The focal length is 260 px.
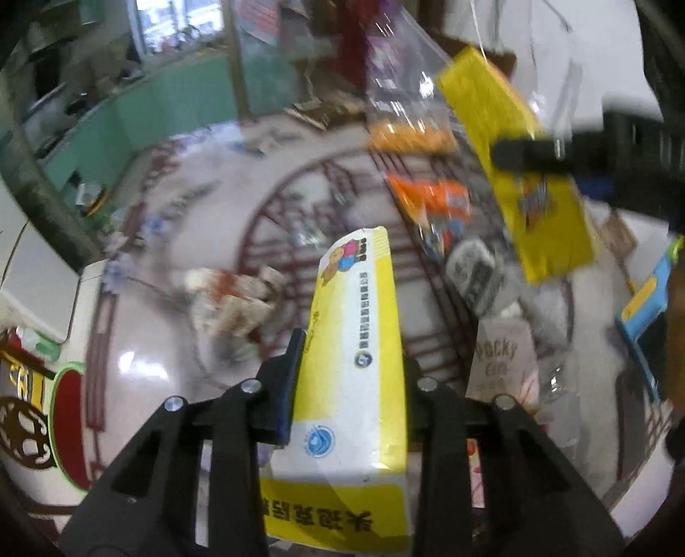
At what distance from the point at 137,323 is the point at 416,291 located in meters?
0.311

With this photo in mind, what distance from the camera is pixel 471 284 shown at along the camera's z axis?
0.223 meters

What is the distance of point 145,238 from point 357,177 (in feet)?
1.048

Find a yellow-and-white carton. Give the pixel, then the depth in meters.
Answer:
[358,360], 0.083 meters

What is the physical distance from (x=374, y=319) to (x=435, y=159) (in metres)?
0.389

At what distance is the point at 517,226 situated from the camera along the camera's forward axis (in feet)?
0.319

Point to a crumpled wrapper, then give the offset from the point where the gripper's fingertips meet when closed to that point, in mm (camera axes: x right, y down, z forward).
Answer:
[231,300], offset (-89, -9, 70)

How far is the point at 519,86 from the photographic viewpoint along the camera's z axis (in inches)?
17.56

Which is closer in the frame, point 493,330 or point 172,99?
point 493,330

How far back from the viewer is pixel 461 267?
226 millimetres

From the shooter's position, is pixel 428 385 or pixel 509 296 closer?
pixel 428 385

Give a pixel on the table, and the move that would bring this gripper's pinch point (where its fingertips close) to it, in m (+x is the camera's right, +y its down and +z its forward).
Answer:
(141, 373), offset (-0.206, 0.074, 0.068)

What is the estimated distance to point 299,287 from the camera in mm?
259

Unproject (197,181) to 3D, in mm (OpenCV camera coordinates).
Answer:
(-233, -142, 365)

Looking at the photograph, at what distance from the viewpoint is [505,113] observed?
92 millimetres

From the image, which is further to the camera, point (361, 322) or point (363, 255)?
point (363, 255)

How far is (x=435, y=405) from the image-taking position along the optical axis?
0.067 metres

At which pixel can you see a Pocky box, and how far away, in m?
(503,364), 0.163 m

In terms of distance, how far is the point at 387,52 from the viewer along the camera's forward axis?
0.997ft

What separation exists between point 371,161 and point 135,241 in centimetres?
37.7

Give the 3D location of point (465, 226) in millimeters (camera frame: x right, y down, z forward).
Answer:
(133, -45, 258)
